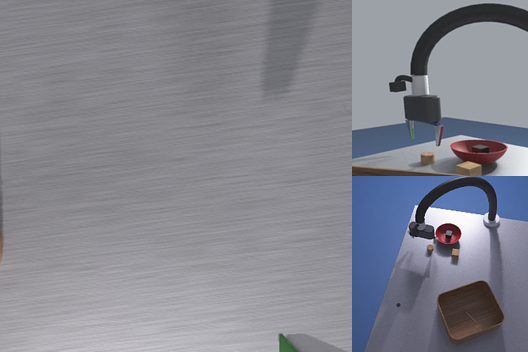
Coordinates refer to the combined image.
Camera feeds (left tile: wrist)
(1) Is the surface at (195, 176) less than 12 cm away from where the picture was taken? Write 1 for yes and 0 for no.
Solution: 0
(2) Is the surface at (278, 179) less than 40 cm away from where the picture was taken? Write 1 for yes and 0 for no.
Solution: 1
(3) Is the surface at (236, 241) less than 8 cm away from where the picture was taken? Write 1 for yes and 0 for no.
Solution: 0
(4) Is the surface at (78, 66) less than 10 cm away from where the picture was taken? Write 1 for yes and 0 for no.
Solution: 0
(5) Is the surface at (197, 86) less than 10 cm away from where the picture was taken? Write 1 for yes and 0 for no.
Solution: 0
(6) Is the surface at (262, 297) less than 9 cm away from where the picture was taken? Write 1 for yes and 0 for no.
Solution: 0
